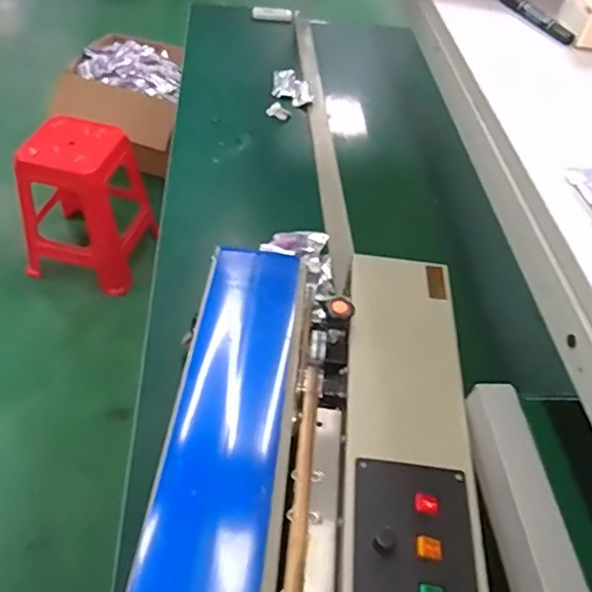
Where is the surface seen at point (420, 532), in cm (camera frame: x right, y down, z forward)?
(11.7, 22.3, 54.0)

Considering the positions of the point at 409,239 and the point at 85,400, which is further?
the point at 85,400

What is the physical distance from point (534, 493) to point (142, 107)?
1993mm

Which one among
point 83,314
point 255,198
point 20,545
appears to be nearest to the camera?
point 255,198

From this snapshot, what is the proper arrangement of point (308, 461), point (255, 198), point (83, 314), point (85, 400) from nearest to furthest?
point (308, 461) → point (255, 198) → point (85, 400) → point (83, 314)

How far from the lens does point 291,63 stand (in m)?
1.60

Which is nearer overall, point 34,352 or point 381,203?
point 381,203

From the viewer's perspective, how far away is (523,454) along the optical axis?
56.7cm

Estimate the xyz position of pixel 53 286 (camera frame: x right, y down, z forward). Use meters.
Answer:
(-0.872, -0.036, 1.994)

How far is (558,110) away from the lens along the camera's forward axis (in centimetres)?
58.0

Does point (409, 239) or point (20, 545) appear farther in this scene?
point (20, 545)

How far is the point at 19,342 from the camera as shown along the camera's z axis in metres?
1.89

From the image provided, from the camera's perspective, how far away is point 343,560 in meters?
0.53

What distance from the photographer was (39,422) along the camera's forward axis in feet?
5.46

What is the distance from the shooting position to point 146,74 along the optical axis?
7.226 feet

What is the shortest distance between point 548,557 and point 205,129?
1.15m

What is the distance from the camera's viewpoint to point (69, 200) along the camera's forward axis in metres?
2.04

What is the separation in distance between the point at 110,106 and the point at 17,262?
0.69 m

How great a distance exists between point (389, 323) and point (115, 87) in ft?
6.07

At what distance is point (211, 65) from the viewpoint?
156.3cm

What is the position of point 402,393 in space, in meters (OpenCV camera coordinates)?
(0.120, 0.109, 0.641)

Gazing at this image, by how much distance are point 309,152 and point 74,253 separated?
946 millimetres

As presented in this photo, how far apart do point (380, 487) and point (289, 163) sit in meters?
0.90
